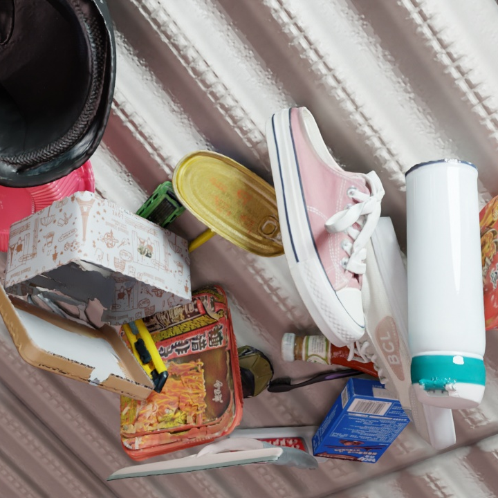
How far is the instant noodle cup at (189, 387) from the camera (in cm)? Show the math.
Edges: (195, 290), (193, 446)
Physical size across the view ≈ 18.9 cm
Size in pixels = √((195 − 193)² + (446 − 290)²) = 156 px
Focal length ≈ 630 px
Depth = focal length × physical size / size in pixels = 630 × 18.9 / 156 = 76.3 cm
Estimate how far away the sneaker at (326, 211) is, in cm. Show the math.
Edges: (305, 107), (342, 346)
Physical size across the view ≈ 23.0 cm
Size in pixels = √((342 − 305)² + (346 − 107)²) = 242 px
Depth = focal length × physical size / size in pixels = 630 × 23.0 / 242 = 59.9 cm
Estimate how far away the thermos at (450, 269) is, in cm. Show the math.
Edges: (444, 159), (447, 408)
Physical size across the view ≈ 23.1 cm
Size in pixels = √((447 − 444)² + (408 − 159)²) = 249 px
Depth = focal length × physical size / size in pixels = 630 × 23.1 / 249 = 58.4 cm
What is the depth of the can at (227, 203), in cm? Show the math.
Edges: (173, 191), (275, 191)
Physical size across the view ≈ 10.8 cm
Size in pixels = 275 − 173 = 102 px
Depth = focal length × physical size / size in pixels = 630 × 10.8 / 102 = 66.7 cm
